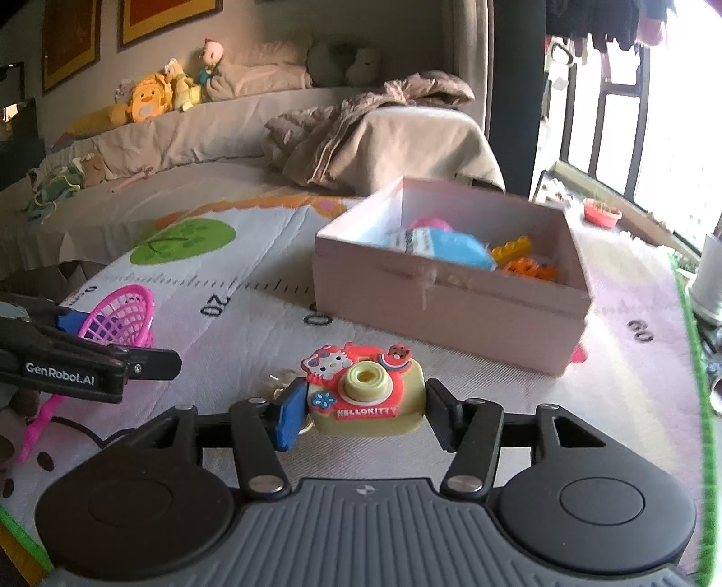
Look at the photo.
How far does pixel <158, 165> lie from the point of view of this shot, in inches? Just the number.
49.1

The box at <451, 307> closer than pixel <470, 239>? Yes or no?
Yes.

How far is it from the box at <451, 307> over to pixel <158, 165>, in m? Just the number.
1.597

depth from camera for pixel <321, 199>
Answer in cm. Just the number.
49.1

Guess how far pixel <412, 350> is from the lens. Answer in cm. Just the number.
23.5

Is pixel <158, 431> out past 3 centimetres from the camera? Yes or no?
Yes.

